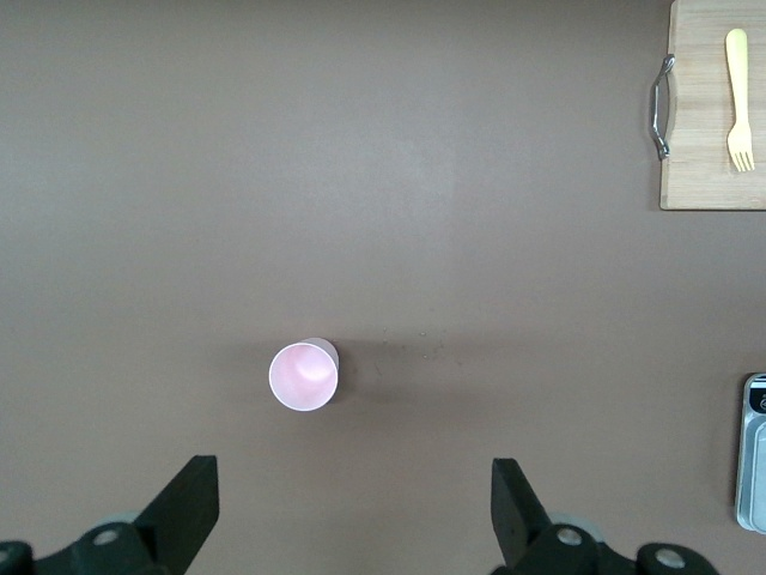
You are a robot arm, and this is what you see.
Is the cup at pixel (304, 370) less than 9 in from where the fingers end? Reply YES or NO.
NO

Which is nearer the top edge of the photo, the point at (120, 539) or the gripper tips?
the gripper tips

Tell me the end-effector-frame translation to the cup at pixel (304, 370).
3.7 in left / 2.9 in down / 16.3 in forward

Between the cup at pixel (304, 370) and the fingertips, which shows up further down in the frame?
the fingertips

